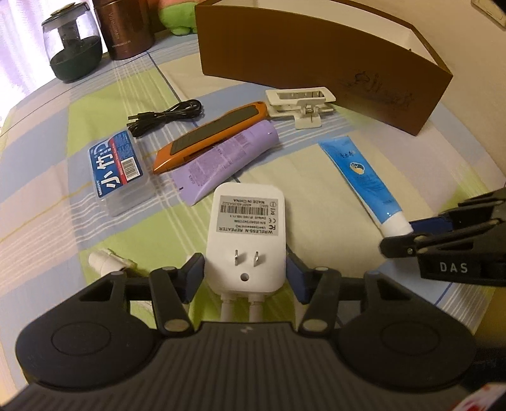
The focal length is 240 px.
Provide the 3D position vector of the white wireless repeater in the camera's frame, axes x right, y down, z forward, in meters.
[0.000, 0.022, 0.160]

